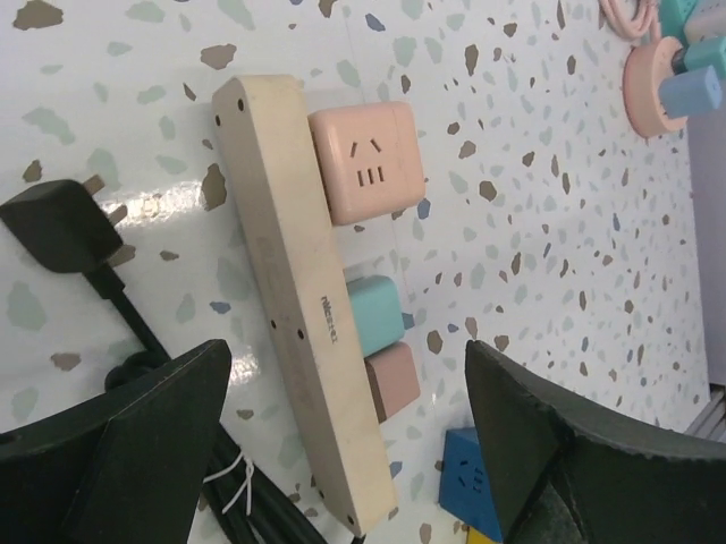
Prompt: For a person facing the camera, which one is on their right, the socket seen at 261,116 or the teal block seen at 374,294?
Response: the socket

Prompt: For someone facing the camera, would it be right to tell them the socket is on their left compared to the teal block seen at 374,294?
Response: no

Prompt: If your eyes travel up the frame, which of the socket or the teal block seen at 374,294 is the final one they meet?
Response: the socket

